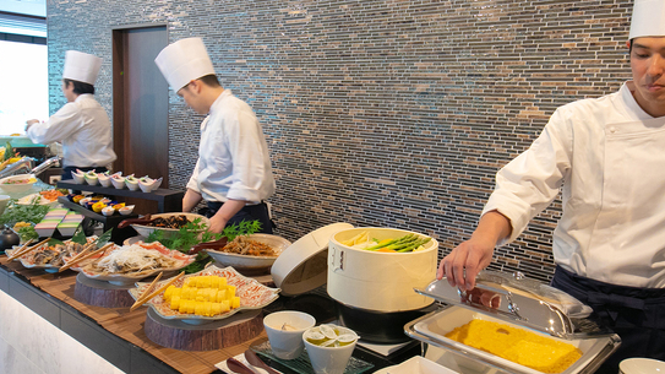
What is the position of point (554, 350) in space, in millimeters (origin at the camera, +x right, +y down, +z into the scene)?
(472, 346, 1104)

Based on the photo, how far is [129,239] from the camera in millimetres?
2125

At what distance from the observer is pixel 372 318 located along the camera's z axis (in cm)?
135

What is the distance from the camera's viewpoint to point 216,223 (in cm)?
248

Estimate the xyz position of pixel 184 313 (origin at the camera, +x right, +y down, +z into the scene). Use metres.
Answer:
(-0.40, 0.34, 1.42)

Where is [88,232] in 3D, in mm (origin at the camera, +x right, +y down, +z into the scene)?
(-1139, 211, 2442)

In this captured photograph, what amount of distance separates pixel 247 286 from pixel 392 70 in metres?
2.10

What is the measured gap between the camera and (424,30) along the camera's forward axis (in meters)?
3.13

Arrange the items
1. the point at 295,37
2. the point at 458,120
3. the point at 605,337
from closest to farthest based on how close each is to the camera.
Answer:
the point at 605,337, the point at 458,120, the point at 295,37

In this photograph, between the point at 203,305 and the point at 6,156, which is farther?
the point at 6,156

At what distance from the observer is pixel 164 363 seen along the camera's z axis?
1.33 meters

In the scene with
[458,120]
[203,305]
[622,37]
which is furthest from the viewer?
[458,120]

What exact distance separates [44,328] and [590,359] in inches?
71.1

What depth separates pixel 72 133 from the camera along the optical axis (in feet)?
14.2

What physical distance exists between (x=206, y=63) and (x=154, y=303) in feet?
5.86

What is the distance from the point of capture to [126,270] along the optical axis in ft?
5.66

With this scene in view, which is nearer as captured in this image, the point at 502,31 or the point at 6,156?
the point at 502,31

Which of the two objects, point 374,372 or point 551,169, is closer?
point 374,372

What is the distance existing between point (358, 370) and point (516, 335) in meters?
0.38

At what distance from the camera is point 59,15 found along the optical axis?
6.23 m

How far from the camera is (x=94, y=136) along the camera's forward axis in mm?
4384

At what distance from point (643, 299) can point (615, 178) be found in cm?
36

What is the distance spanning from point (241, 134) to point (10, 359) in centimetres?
141
